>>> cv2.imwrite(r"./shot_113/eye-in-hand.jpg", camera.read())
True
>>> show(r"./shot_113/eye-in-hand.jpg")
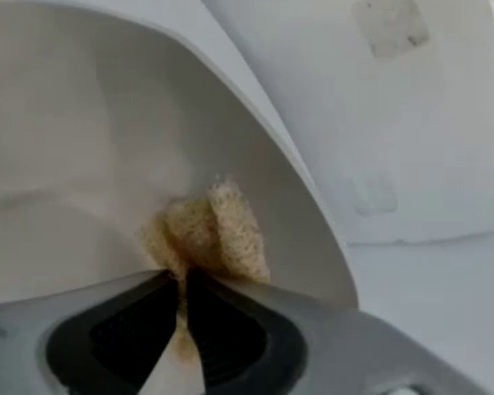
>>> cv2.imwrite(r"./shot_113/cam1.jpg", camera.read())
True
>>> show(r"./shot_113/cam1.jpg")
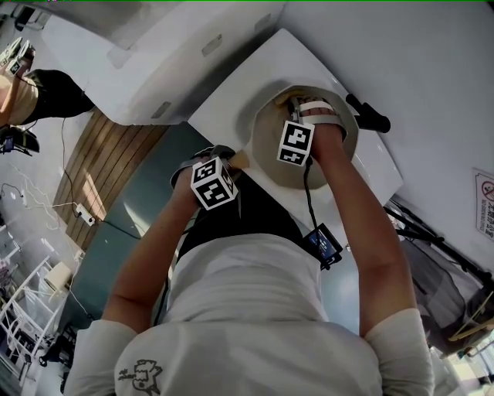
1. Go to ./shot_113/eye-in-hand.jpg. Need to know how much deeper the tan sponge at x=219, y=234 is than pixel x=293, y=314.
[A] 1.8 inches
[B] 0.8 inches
A
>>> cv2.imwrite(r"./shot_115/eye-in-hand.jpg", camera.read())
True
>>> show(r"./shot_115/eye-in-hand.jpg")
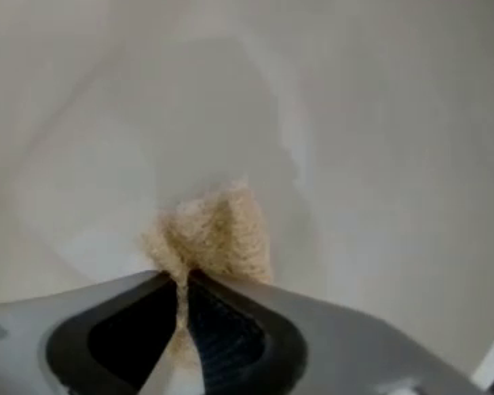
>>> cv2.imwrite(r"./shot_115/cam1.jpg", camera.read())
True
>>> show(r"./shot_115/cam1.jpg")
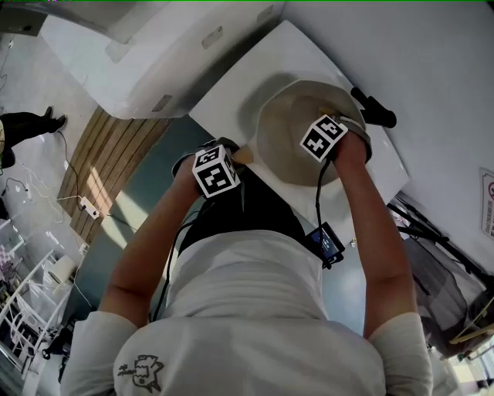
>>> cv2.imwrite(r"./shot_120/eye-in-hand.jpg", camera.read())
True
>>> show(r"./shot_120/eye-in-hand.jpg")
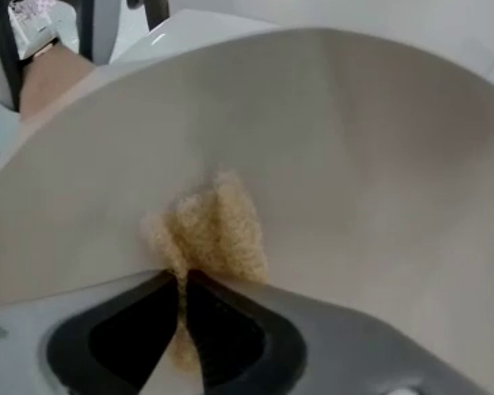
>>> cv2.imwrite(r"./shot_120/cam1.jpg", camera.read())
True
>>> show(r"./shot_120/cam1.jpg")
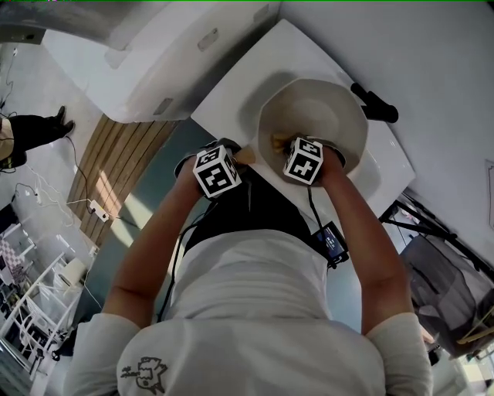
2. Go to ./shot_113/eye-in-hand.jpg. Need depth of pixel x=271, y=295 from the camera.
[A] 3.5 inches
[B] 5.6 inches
A
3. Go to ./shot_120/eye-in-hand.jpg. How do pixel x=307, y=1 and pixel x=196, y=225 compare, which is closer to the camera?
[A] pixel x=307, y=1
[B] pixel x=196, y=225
B
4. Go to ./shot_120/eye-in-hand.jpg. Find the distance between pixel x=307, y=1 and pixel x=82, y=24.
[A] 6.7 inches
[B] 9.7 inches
B
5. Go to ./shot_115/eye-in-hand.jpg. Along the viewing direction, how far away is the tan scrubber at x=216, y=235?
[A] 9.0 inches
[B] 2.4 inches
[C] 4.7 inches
C
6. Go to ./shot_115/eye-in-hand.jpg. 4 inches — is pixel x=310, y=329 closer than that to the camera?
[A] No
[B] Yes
B
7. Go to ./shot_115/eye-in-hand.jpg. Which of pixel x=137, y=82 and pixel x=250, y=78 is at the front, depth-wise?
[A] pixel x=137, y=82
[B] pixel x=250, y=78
A
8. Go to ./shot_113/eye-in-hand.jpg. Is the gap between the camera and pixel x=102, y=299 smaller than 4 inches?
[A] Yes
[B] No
A
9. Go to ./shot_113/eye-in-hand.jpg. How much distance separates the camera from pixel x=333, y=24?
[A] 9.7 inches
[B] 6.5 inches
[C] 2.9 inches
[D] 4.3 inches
B
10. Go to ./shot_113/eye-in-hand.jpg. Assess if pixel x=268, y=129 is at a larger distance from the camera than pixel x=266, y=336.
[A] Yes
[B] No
A
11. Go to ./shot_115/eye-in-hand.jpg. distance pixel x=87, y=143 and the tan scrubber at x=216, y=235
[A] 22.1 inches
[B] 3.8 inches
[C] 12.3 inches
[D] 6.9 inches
B
